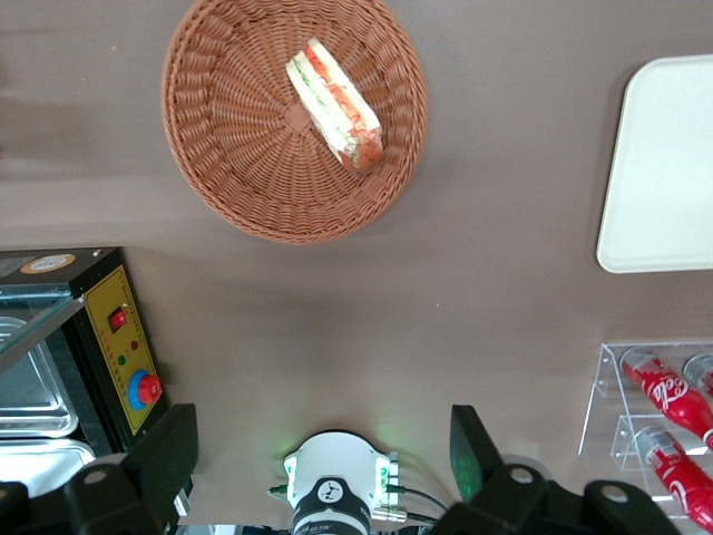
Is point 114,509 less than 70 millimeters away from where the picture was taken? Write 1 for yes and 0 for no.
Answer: 0
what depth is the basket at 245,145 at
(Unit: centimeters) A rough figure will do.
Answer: Approximately 53 centimeters
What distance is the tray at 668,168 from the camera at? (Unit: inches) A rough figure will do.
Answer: Approximately 21 inches
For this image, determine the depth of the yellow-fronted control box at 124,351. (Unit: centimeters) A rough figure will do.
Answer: Approximately 61 centimeters
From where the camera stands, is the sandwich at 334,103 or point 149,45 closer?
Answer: The sandwich at 334,103
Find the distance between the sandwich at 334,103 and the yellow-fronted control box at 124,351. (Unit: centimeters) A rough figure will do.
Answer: Approximately 45 centimeters
